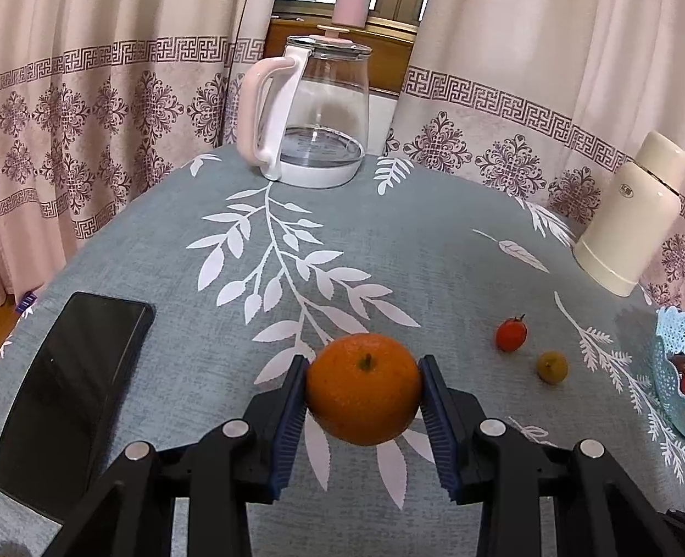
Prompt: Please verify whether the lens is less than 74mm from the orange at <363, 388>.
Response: no

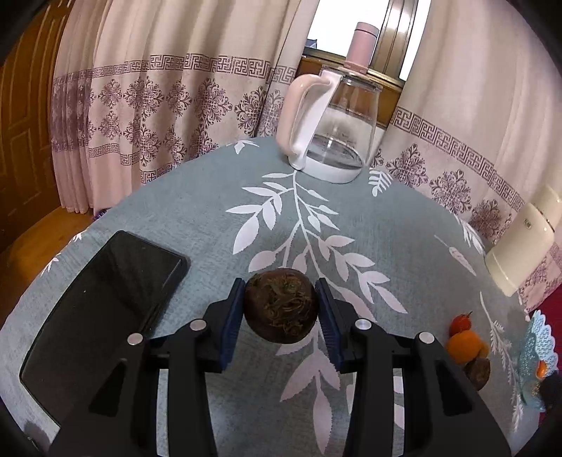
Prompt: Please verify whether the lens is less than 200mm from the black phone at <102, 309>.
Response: yes

